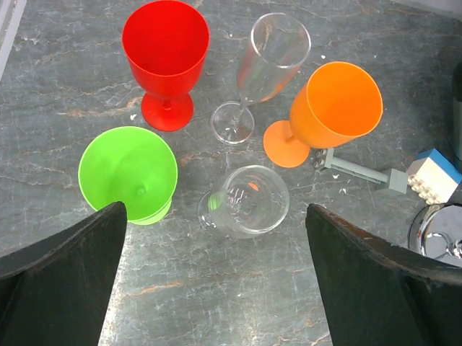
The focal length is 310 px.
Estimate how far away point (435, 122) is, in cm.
52.9
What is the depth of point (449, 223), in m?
0.47
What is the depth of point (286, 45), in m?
0.28
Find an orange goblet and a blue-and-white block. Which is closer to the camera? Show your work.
Orange goblet: pixel (336, 107), depth: about 37.4 cm
Blue-and-white block: pixel (434, 176), depth: about 47.1 cm
Depths: 37.4 < 47.1
Answer: orange goblet
